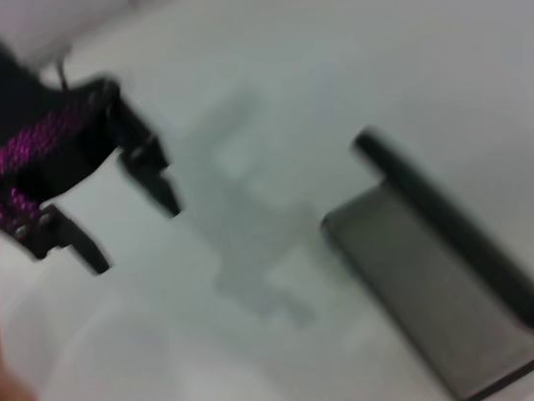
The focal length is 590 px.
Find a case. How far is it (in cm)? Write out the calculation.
Location: (447, 303)
Endpoints: (354, 199), (527, 373)
Size in pixels = sqrt((527 - 354)**2 + (373 - 199)**2) = 245 px
Physical size ~ 16.8 cm
Distance from the camera = focal length * physical size / size in pixels = 590 * 16.8 / 245 = 40.5 cm
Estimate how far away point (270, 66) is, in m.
0.562
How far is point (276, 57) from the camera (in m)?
0.566
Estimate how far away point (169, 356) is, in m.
0.422
